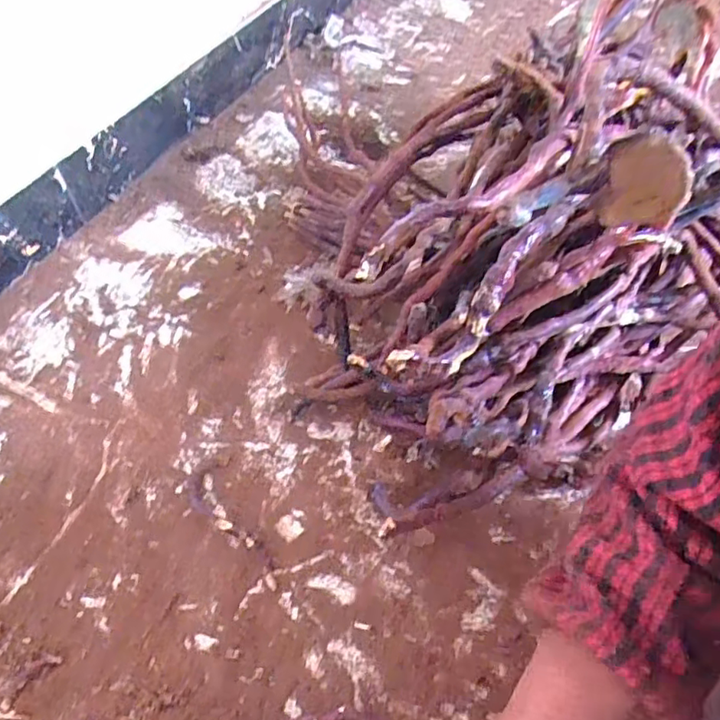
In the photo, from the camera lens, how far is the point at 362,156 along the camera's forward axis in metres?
0.858

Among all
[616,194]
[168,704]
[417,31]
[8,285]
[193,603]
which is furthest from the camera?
[417,31]

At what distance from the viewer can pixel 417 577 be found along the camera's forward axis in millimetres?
498

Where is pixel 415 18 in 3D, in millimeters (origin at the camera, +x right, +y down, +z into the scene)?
(103, -651, 1186)

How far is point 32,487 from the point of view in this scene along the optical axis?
55.8cm

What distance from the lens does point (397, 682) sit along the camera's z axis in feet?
1.467

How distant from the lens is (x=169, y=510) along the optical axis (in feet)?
1.771

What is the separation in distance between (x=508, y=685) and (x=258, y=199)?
2.217 ft

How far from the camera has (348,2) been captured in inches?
48.75

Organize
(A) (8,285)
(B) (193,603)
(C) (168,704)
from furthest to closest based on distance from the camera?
(A) (8,285)
(B) (193,603)
(C) (168,704)

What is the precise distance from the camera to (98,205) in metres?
0.813

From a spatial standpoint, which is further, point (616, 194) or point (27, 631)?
point (27, 631)

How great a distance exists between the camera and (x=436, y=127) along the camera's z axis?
0.649 m

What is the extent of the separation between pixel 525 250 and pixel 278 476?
30.4 centimetres

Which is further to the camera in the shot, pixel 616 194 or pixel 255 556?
pixel 255 556

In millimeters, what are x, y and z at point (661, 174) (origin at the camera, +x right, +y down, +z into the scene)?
(171, -105, 351)

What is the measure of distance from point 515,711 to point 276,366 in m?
0.435

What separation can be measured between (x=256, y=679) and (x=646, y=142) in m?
0.457

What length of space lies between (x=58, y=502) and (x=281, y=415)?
0.235m

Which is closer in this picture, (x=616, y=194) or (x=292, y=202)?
(x=616, y=194)

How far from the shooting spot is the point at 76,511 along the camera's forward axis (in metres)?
0.541

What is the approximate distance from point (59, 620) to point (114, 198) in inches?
22.99

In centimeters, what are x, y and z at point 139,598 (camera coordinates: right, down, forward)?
(-19.6, 21.2, 49.0)
